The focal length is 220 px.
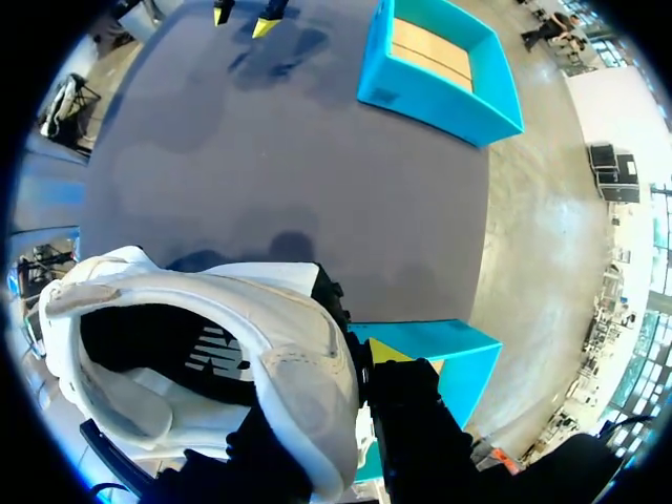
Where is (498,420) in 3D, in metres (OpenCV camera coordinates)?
(2.190, 2.417, 2.053)

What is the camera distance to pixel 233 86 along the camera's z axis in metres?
0.271

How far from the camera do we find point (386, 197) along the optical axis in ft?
1.222

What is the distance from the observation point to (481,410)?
185.4cm

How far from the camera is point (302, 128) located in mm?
320

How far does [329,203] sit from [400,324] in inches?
10.15

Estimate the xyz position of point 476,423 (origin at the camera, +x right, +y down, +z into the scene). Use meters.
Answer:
(1.619, 2.143, 1.910)

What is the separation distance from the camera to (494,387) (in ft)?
5.983

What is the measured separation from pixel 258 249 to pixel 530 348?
10.084ft

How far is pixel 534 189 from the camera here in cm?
155.2

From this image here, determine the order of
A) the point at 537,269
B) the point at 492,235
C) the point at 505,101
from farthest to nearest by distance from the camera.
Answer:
the point at 537,269 > the point at 492,235 > the point at 505,101

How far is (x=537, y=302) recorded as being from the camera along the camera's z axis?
5.826 feet

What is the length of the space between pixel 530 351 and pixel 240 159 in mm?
3223

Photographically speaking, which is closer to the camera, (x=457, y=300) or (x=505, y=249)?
(x=457, y=300)

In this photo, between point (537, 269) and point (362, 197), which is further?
point (537, 269)

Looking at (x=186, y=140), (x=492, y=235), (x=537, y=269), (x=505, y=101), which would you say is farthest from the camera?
(x=537, y=269)

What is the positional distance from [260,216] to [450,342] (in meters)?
0.374

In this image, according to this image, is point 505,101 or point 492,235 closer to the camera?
point 505,101

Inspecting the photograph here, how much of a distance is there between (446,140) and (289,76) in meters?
0.341

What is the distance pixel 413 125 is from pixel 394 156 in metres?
0.088

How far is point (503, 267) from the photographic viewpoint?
1526 mm

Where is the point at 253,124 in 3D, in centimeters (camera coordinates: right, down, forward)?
(-16.5, -22.6, 29.7)

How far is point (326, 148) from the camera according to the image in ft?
1.098
